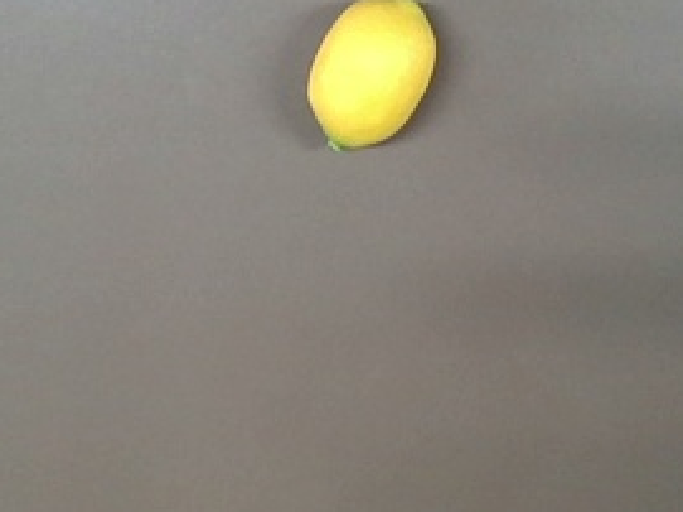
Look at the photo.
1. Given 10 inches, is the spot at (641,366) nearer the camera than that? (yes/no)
no
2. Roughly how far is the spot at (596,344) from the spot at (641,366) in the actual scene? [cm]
3.2 centimeters
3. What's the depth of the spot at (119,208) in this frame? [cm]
59.7 centimeters
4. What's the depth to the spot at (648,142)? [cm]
57.9 centimeters
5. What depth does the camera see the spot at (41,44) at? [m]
0.573 meters
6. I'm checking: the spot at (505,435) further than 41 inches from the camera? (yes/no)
no
